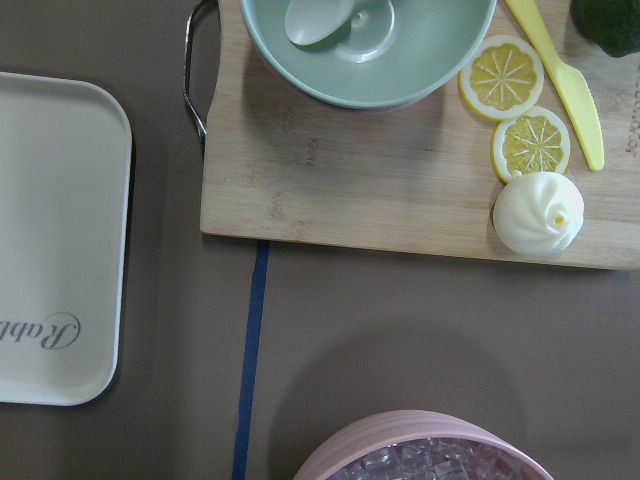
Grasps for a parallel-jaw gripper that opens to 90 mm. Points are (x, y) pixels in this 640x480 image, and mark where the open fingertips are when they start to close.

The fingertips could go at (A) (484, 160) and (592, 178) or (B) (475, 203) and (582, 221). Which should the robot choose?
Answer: B

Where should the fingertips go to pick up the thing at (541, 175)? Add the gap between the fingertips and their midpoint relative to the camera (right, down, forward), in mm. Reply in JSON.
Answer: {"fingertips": [[520, 266], [539, 156]], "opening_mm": 79, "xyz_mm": [148, -18, 327]}

